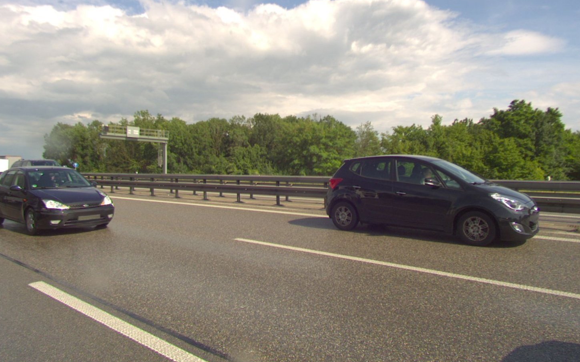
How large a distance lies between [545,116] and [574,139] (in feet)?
42.0

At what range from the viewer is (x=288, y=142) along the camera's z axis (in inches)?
2009

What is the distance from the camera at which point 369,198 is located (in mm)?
8248

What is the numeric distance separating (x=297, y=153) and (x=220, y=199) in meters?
34.0

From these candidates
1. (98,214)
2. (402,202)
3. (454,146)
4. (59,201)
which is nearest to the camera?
(402,202)

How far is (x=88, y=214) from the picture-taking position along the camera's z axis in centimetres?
892

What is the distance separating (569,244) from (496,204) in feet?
4.42

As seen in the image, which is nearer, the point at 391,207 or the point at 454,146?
the point at 391,207

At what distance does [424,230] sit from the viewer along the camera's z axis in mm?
7758

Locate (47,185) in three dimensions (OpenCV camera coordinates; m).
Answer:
(-6.46, 0.11, 10.30)

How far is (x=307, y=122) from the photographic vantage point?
52860 millimetres

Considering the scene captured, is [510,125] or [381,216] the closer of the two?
[381,216]

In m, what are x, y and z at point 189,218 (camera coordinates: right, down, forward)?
(-2.79, 1.00, 10.95)

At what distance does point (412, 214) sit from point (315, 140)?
148ft

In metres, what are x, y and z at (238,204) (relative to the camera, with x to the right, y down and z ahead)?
(-1.88, 0.84, 14.50)

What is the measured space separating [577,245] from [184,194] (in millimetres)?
17034

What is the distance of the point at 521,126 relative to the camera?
51507 millimetres

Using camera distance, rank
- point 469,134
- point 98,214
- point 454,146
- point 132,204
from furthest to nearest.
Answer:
point 469,134 > point 454,146 > point 132,204 > point 98,214

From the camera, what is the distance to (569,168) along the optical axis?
5189 centimetres

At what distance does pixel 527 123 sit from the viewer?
52660 millimetres

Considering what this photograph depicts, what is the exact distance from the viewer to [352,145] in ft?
176

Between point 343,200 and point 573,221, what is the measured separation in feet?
20.1

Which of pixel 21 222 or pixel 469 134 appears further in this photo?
pixel 469 134
